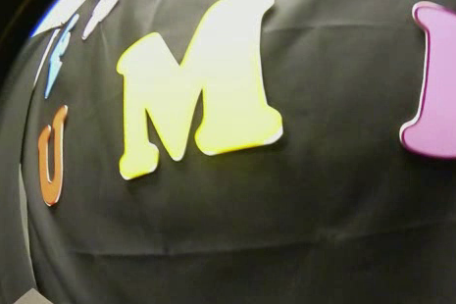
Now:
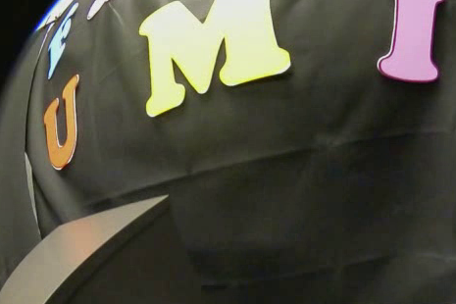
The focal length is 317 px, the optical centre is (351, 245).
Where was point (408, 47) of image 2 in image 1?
[440, 110]
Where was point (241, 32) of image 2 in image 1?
[223, 82]
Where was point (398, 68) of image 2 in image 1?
[426, 139]
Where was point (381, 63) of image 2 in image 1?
[405, 131]
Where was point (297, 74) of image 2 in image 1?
[293, 143]
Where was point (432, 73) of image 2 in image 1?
out of view
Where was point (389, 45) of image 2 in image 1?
[417, 106]
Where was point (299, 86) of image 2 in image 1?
[295, 161]
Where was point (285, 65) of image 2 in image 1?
[277, 131]
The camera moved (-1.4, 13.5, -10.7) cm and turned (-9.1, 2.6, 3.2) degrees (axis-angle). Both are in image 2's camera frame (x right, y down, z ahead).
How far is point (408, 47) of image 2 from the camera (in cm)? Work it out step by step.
Same point in image 1: (440, 110)
Lens distortion: too large to triangulate
Depth ≈ 48.5 cm
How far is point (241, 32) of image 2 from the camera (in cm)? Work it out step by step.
Same point in image 1: (223, 82)
Lens distortion: too large to triangulate
Depth ≈ 44.0 cm
